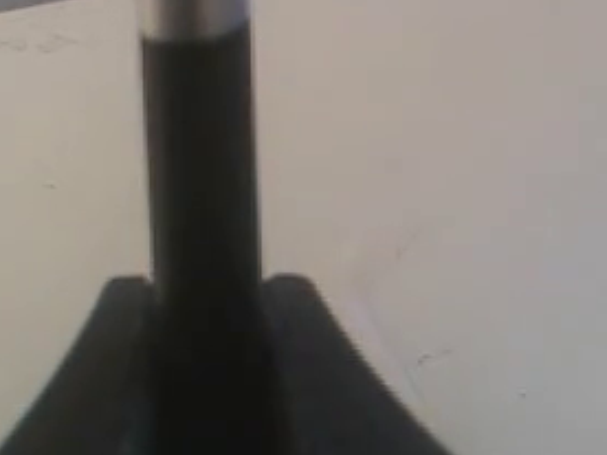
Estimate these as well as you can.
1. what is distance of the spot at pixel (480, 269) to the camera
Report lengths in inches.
17.7 inches
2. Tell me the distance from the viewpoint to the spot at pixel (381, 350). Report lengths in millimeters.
439 millimeters
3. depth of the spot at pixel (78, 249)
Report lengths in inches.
19.5 inches
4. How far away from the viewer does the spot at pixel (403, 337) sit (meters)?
0.440 meters
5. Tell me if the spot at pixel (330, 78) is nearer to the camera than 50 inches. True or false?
true
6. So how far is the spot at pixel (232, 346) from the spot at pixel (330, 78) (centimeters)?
43.2 centimeters
